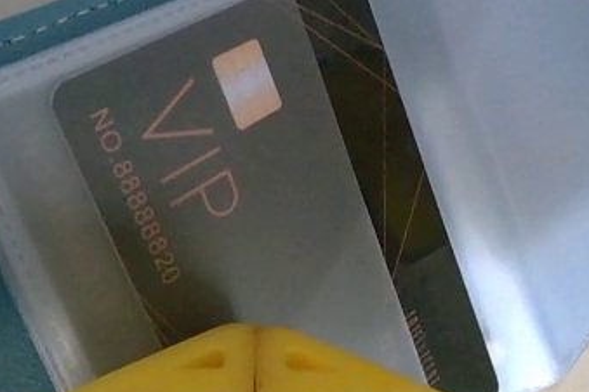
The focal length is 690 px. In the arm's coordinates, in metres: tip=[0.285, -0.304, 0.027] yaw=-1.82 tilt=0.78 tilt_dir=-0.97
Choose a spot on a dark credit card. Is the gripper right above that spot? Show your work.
Dark credit card: pixel (211, 195)
Spot straight below the gripper: (206, 343)
Offset right in the image ≈ -0.006 m
Offset up in the image ≈ 0.023 m
Image right, in the arm's axes = (cos(yaw), sin(yaw)) = (cos(-1.82), sin(-1.82)) = (-0.247, -0.969)
Image up, in the arm's axes = (-sin(yaw), cos(yaw)) = (0.969, -0.247)
Move = offset right × image right + offset up × image up = -0.006 × (-0.247, -0.969) + 0.023 × (0.969, -0.247) = (0.024, 0.000) m
Goal = tip + move = (0.285, -0.304) + (0.024, 0.000) = (0.309, -0.304) m
Distance to move = √(0.024² + 0.000²) = 0.024 m
Lined up (within 0.02 m)? 0.024 ≥ 0.02, so no
